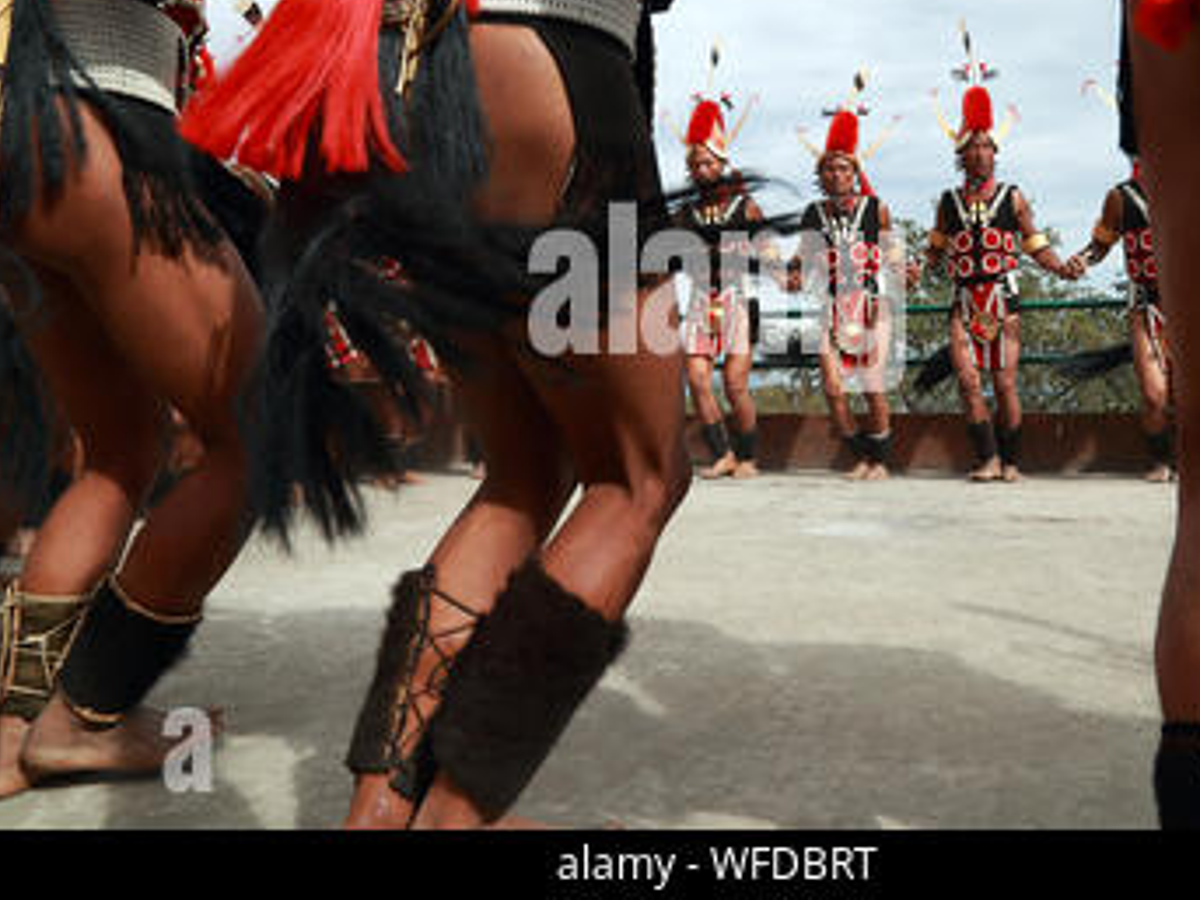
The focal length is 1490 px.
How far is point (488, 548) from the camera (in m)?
1.596
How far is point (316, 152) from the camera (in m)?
1.417
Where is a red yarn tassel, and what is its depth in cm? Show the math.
Location: (302, 89)
Edges: (222, 159), (383, 8)
Apparent span = sqrt((383 - 222)**2 + (159 - 8)**2) = 221 px
Actual span ~ 20.8 cm
Depth = focal length * actual span / apparent span = 1490 * 20.8 / 221 = 140.2 cm
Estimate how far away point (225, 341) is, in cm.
190.9
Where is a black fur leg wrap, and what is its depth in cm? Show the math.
Location: (519, 688)
Edges: (463, 793), (568, 593)
Apparent span = sqrt((568 - 463)**2 + (793 - 593)**2) = 226 px
Actual span ~ 21.7 cm
Depth = focal length * actual span / apparent span = 1490 * 21.7 / 226 = 143.1 cm
